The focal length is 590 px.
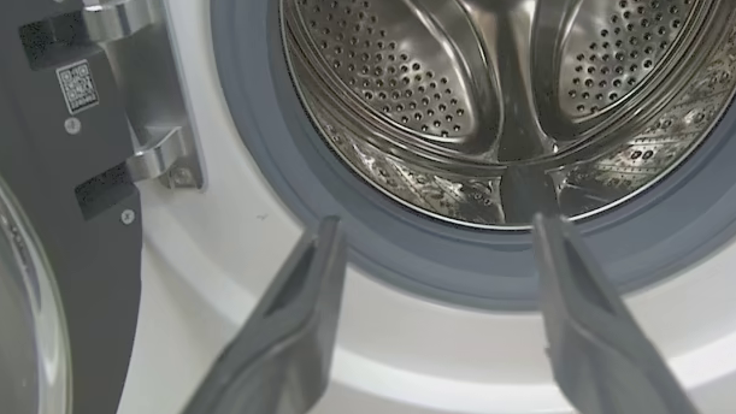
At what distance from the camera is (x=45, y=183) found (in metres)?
0.28

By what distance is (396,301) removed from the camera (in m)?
0.41

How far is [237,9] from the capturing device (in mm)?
320

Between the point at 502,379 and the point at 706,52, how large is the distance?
44.6cm

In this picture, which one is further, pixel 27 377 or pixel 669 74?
pixel 669 74

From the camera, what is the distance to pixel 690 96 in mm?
614

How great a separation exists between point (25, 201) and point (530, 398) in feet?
1.10

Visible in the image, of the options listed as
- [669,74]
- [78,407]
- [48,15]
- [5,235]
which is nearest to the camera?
[5,235]

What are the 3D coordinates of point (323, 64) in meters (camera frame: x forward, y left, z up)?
(0.737, 0.053, 0.174)

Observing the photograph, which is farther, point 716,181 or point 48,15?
point 716,181

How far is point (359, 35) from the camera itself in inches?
28.12

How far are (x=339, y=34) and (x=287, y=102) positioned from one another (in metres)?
0.37

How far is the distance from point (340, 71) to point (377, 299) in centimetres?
40.0

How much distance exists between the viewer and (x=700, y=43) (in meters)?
0.62

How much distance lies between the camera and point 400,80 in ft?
2.39

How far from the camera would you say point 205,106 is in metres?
0.36

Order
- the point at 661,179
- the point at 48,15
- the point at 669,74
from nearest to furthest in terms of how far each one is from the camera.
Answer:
1. the point at 48,15
2. the point at 661,179
3. the point at 669,74

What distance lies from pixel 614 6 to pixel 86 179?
0.57 metres

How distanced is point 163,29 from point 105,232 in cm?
11.0

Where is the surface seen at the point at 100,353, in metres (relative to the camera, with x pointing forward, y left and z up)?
(0.330, 0.137, -0.076)

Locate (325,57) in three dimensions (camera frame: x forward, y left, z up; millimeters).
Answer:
(733, 50, 182)

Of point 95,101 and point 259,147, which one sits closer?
point 95,101

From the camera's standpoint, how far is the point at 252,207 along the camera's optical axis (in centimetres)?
38.9
